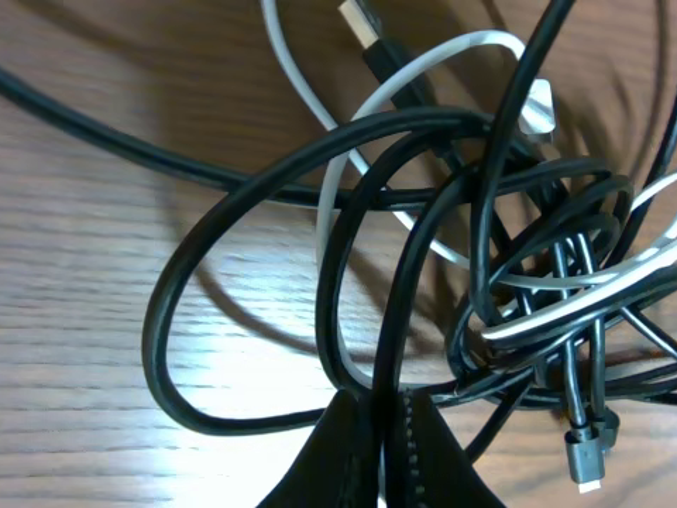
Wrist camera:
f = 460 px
Judging by depth only, is the surface at (421, 232) nearer to the viewer than the surface at (172, 486)? True or false?

true

Camera-to-surface at (624, 79) range? Reply in plain English.

The surface at (624, 79) sits 5.6in from the camera.

Tell me which of the surface at (655, 463) and the surface at (253, 250) sits nearer to the lens. Reply in plain English.

Comparing how far the surface at (655, 463) and the surface at (253, 250) are from the camera, the nearer is the surface at (253, 250).

what depth is the surface at (17, 328) at
Reply in plain English.

Relative to the camera, the surface at (17, 328) sits at a depth of 5.2in.

Estimate how far the surface at (655, 463) lies from the surface at (421, 232) in the physical scene. Reply in plain English.

Measured in 3D, the distance from the surface at (421, 232) to the surface at (655, 463) is 7.4in.

So how far is the surface at (474, 96) from the surface at (624, 79)? Reply in plain English.

The distance separating the surface at (474, 96) and the surface at (624, 79) is roughly 2.1in.

In this picture, how far from the camera is the surface at (474, 96)? Reply in plain English.

The surface at (474, 96) has a depth from the camera of 5.3in.

